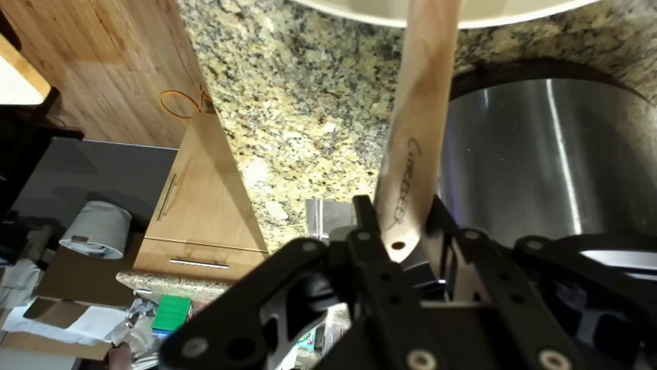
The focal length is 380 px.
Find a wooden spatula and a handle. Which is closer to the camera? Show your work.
Wooden spatula: pixel (409, 172), depth: about 14.4 cm
Handle: pixel (170, 189), depth: about 147.4 cm
Depths: 14.4 < 147.4
Closer: wooden spatula
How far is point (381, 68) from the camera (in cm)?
34.7
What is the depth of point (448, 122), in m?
0.305
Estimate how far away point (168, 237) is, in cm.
136.8
